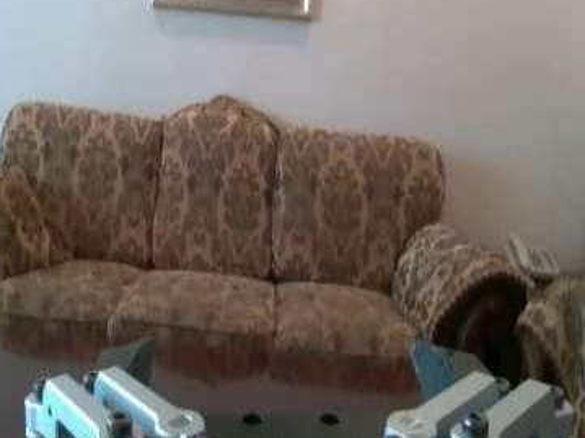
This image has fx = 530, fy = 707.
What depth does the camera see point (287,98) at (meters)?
2.74 meters
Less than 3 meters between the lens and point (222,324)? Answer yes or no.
yes
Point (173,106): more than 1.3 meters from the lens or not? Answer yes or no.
yes
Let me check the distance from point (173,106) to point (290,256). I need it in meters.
0.89 meters
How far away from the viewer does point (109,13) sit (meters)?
2.65 meters
